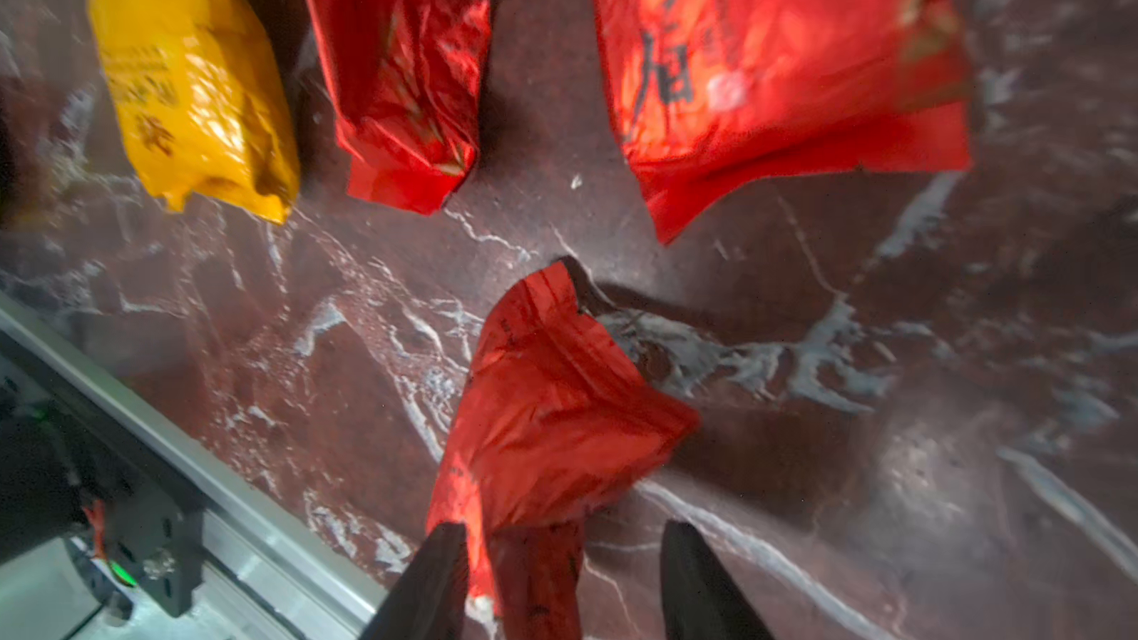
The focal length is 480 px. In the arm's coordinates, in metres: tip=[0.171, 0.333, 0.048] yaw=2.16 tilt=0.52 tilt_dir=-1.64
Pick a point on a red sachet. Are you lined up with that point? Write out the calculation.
Red sachet: pixel (555, 414)
Spot straight below the gripper: (622, 452)
Error right in the image ≈ -0.002 m
Error up in the image ≈ 0.026 m
Image right, in the arm's axes = (cos(yaw), sin(yaw)) = (cos(2.16), sin(2.16)) = (-0.556, 0.831)
Image up, in the arm's axes = (-sin(yaw), cos(yaw)) = (-0.831, -0.556)
Move = error right × image right + error up × image up = -0.002 × (-0.556, 0.831) + 0.026 × (-0.831, -0.556) = (-0.020, -0.016) m
Goal = tip + move = (0.171, 0.333) + (-0.020, -0.016) = (0.151, 0.317) m
Length of the move = √((-0.020)² + (-0.016)²) = 0.026 m
Lined up (within 0.02 m)? 0.026 ≥ 0.02, so no
